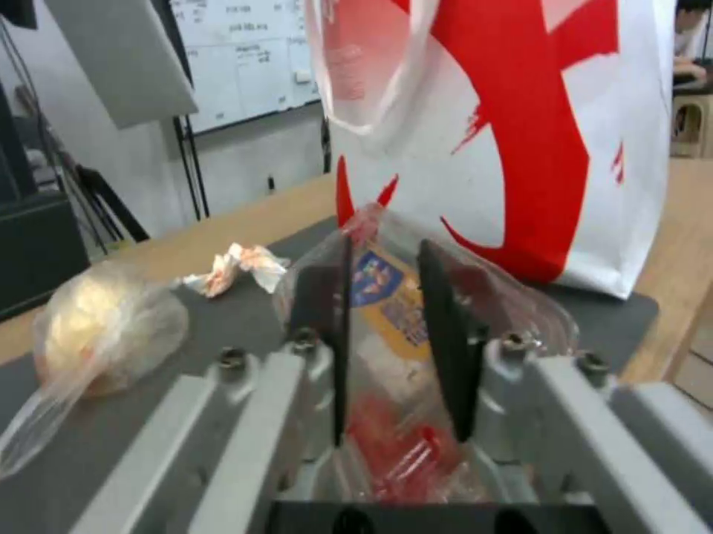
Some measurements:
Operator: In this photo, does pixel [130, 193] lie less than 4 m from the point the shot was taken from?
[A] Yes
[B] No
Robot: A
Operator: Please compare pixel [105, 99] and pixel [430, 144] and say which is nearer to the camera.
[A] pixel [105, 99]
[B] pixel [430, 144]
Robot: B
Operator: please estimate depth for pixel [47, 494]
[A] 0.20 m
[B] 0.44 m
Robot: A
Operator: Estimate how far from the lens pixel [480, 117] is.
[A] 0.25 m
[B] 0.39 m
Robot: A
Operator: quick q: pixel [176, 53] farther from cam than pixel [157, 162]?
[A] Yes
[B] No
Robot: B
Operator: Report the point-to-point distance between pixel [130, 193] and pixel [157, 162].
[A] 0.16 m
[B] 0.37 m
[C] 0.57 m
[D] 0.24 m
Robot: D
